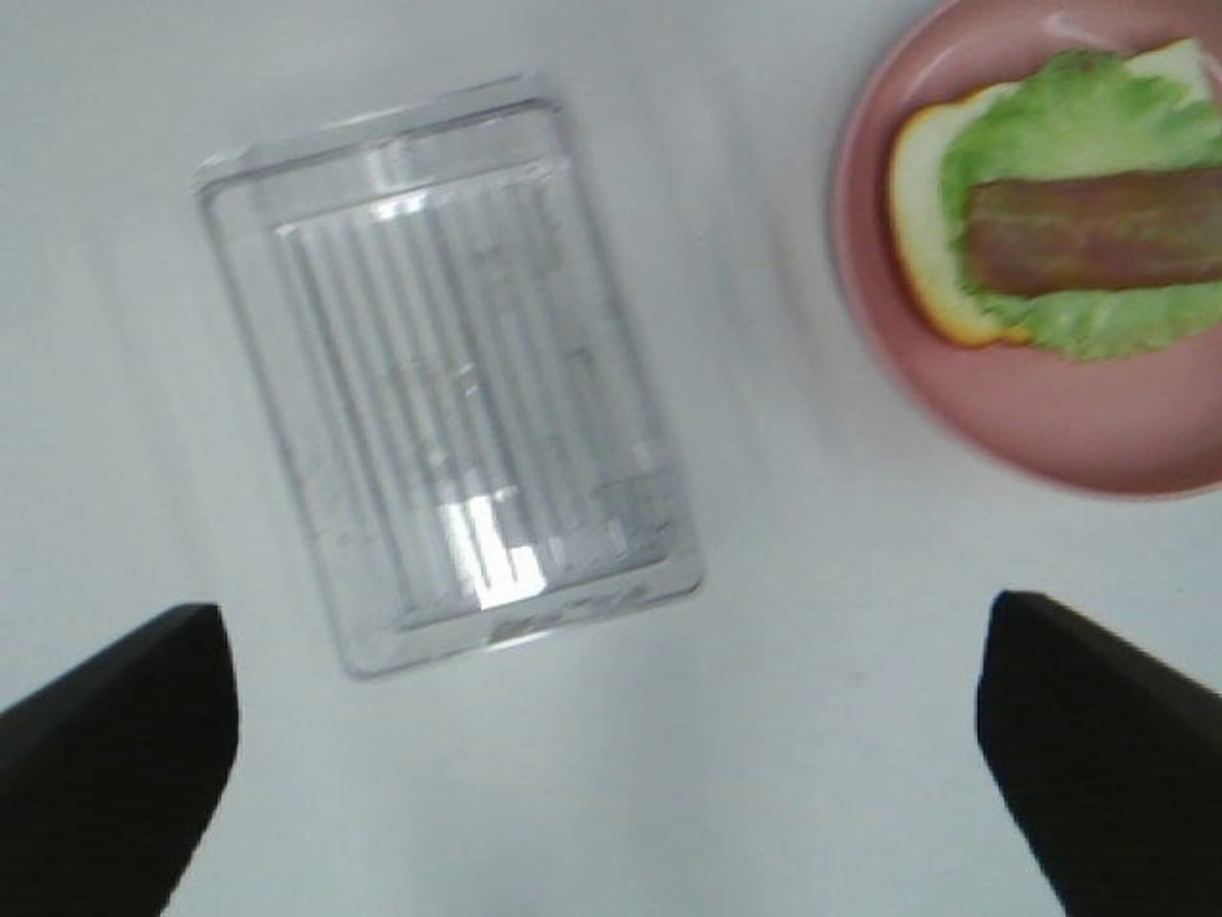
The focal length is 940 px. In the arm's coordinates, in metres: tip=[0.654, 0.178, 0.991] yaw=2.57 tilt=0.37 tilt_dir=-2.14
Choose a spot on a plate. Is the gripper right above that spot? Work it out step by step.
Plate: at (1131, 425)
Where the gripper would land: (593, 495)
Error right in the image: about 0.214 m
Error up in the image: about 0.032 m
Image right, in the arm's axes = (cos(yaw), sin(yaw)) = (cos(2.57), sin(2.57)) = (-0.841, 0.541)
Image up, in the arm's axes = (-sin(yaw), cos(yaw)) = (-0.541, -0.841)
Move = error right * image right + error up * image up = 0.214 * (-0.841, 0.541) + 0.032 * (-0.541, -0.841) = (-0.197, 0.089) m
Target = tip + move = (0.654, 0.178) + (-0.197, 0.089) = (0.457, 0.267) m
Length of the move = sqrt((-0.197)^2 + 0.089^2) = 0.216 m
Lined up (within 0.02 m)? 0.216 >= 0.02, so no
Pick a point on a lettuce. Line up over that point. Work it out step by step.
Lettuce: at (1079, 119)
Where the gripper would land: (593, 495)
Error right in the image: about 0.182 m
Error up in the image: about 0.147 m
Image right, in the arm's axes = (cos(yaw), sin(yaw)) = (cos(2.57), sin(2.57)) = (-0.841, 0.541)
Image up, in the arm's axes = (-sin(yaw), cos(yaw)) = (-0.541, -0.841)
Move = error right * image right + error up * image up = 0.182 * (-0.841, 0.541) + 0.147 * (-0.541, -0.841) = (-0.233, -0.025) m
Target = tip + move = (0.654, 0.178) + (-0.233, -0.025) = (0.421, 0.153) m
Length of the move = sqrt((-0.233)^2 + (-0.025)^2) = 0.234 m
Lined up already (within 0.02 m)? 0.234 >= 0.02, so no
